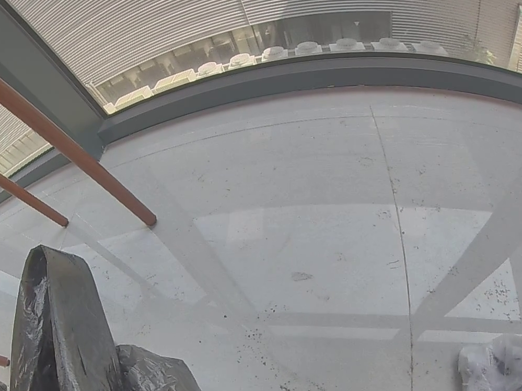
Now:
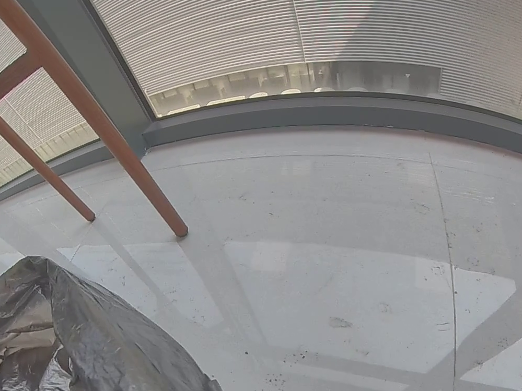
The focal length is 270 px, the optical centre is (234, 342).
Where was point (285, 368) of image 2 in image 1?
[260, 323]
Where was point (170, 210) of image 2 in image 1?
[137, 202]
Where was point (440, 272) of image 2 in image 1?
[388, 216]
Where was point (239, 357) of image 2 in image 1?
[219, 321]
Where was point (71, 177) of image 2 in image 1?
[37, 187]
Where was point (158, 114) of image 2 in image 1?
[109, 110]
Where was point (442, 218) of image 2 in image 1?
[387, 167]
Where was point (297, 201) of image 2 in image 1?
[251, 173]
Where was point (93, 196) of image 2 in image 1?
[62, 201]
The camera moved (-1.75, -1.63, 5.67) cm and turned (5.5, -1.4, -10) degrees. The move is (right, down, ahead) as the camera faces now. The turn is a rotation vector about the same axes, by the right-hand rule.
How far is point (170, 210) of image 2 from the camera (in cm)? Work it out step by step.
Match in image 1: (137, 202)
Lens distortion: too large to triangulate
Estimated depth ≈ 45.4 cm
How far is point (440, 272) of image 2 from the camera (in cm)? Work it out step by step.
Match in image 1: (388, 216)
Lens distortion: too large to triangulate
Estimated depth ≈ 34.2 cm
